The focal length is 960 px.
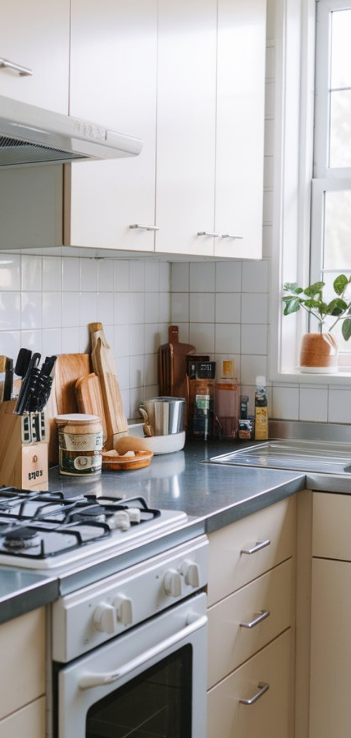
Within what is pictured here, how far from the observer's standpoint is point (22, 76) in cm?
183

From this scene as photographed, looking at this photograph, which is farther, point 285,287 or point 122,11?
point 285,287

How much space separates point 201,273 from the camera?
3.23m

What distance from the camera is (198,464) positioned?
260 cm

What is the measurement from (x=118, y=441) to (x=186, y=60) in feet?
3.34

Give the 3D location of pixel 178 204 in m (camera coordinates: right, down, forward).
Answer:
(0.01, -0.43, 2.48)

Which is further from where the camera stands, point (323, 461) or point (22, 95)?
point (323, 461)

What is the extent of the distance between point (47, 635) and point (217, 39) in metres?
1.81

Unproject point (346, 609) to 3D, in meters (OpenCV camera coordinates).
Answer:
(0.43, 0.61, 2.45)

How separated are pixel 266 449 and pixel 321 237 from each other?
774 millimetres

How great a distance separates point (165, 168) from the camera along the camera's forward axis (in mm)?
2416

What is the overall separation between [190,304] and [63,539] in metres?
1.70

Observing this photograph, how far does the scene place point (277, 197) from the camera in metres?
3.11

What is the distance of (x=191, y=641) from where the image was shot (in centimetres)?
188

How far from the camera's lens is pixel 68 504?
191 centimetres

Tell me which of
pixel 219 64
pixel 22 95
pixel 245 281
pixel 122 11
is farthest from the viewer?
pixel 245 281

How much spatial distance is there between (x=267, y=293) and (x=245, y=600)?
1.23 m

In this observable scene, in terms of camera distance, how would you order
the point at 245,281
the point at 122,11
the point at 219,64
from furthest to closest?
1. the point at 245,281
2. the point at 219,64
3. the point at 122,11

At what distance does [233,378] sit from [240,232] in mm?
522

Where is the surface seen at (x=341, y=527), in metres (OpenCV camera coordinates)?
(0.42, 0.40, 2.44)

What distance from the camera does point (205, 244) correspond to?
104 inches

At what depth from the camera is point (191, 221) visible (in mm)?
2559

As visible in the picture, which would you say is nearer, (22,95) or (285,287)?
(22,95)
